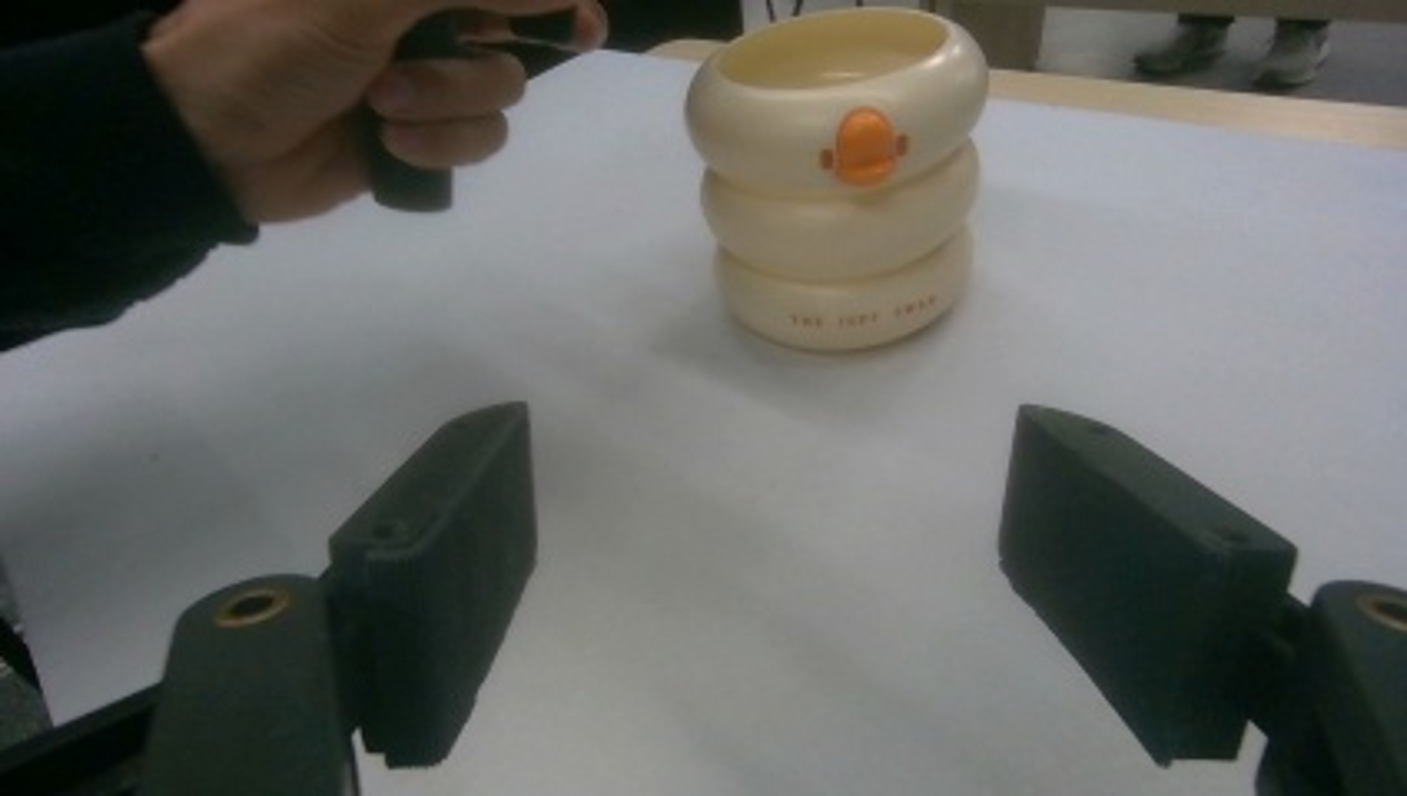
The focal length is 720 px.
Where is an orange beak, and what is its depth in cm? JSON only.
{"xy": [861, 144], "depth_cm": 21.5}
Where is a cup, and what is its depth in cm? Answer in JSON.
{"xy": [841, 184], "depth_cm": 22.7}
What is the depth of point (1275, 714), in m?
0.068
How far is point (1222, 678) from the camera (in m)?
0.071
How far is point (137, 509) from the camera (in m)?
0.281
